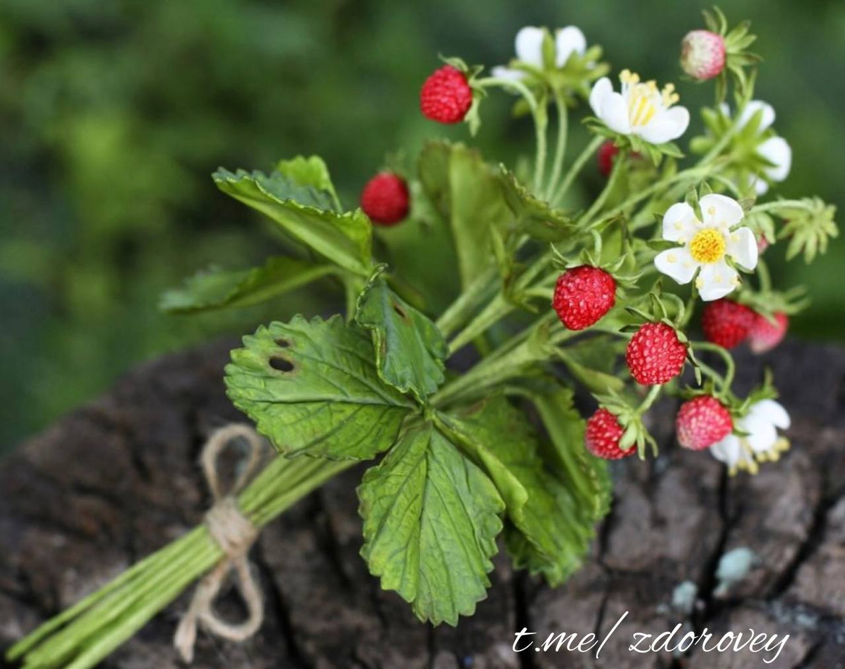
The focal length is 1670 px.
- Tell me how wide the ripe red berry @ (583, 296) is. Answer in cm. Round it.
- ~1 cm
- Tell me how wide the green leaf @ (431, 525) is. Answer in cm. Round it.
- ~2 cm
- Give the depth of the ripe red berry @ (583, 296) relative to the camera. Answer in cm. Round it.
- ~27 cm
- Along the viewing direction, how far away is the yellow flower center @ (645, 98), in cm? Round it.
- ~29 cm
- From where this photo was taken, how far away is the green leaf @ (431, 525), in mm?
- ~278 mm
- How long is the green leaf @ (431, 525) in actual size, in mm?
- ~32 mm
